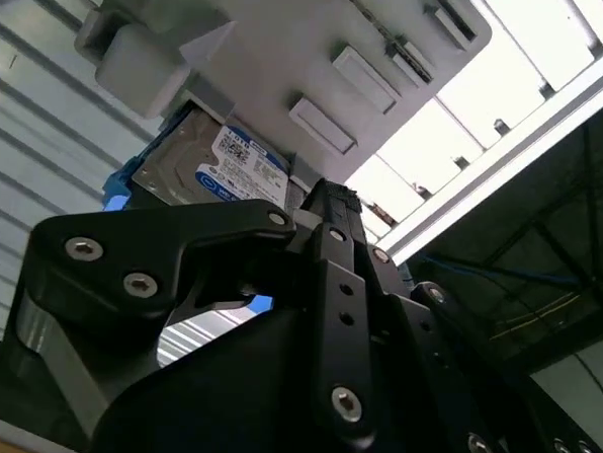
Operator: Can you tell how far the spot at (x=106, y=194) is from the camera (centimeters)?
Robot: It's roughly 18 centimeters from the lens.
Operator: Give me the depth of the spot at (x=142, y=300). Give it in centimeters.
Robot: The depth is 7 centimeters.
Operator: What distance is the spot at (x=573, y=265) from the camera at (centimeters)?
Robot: 110 centimeters from the camera.
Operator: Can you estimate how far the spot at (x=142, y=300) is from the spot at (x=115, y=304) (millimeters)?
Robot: About 4 millimeters, straight-line.
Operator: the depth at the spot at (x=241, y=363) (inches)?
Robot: Looks like 3 inches.
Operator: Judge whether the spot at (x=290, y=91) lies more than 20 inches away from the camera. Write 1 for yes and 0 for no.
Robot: 0
